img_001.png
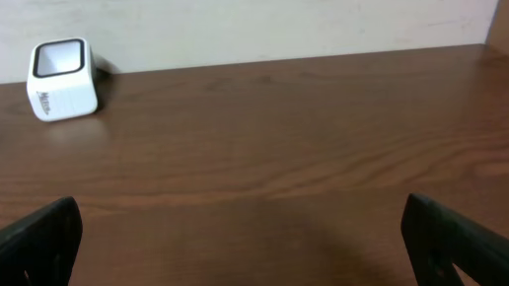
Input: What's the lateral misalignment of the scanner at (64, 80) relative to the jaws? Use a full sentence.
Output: The side-to-side move that centers the gripper on the scanner at (64, 80) is 242 millimeters left.
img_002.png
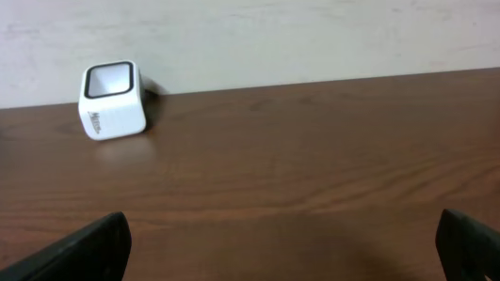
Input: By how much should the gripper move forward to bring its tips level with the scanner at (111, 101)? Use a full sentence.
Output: Counting only the direction the gripper points, the scanner at (111, 101) is ahead of the jaw tips by 346 millimeters.
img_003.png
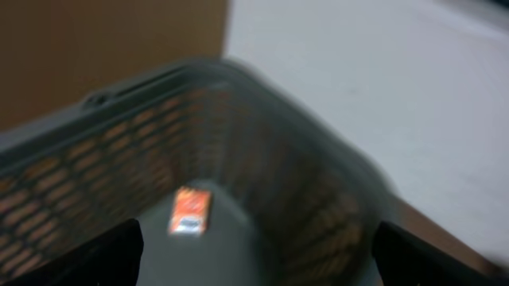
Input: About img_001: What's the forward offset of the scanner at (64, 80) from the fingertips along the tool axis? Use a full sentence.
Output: Only counting the approach direction, the scanner at (64, 80) is forward of the fingertip plane by 348 millimeters.
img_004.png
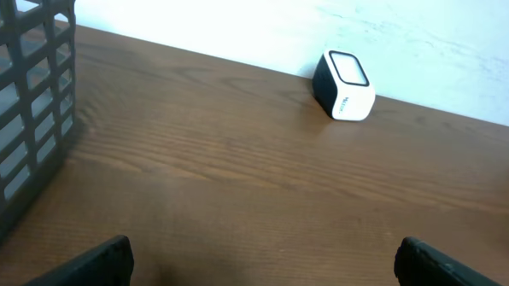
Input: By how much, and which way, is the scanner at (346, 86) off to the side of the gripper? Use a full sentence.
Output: The lateral offset of the scanner at (346, 86) from the gripper fingertips is 142 millimeters right.
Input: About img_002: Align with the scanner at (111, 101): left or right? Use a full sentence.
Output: Relative to my fingers, the scanner at (111, 101) is on my left.
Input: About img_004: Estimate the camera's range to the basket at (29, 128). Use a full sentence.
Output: The basket at (29, 128) appears at a camera distance of 187 millimeters.
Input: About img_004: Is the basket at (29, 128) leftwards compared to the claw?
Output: yes
